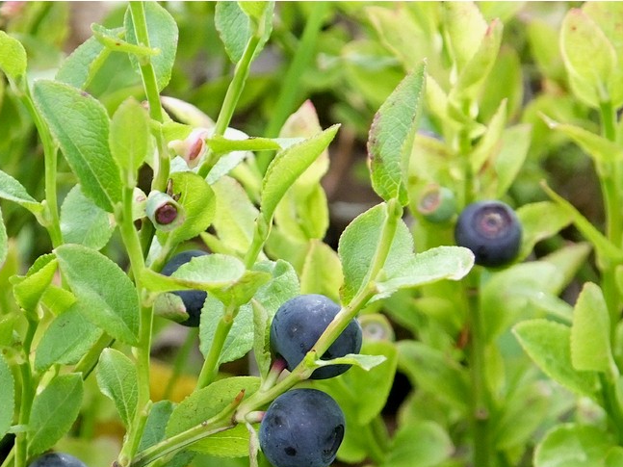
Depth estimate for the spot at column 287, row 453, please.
roughly 15.0 centimetres

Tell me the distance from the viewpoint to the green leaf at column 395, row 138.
roughly 14.7 centimetres

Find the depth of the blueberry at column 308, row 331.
roughly 14.9 centimetres

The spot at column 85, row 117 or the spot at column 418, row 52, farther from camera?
the spot at column 418, row 52

